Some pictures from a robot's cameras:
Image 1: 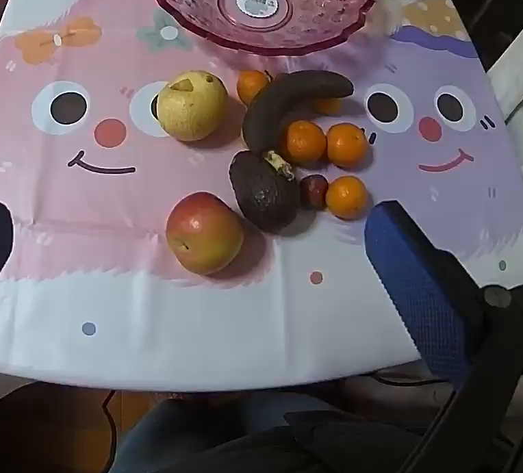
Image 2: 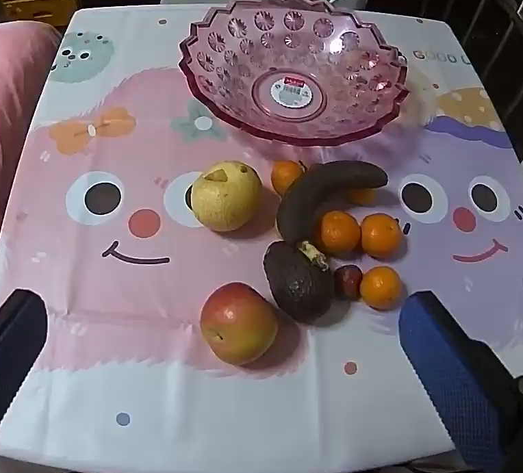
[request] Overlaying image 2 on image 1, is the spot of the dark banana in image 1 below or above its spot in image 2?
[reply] Above
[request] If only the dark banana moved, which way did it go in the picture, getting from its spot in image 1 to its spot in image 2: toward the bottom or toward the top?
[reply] Toward the bottom
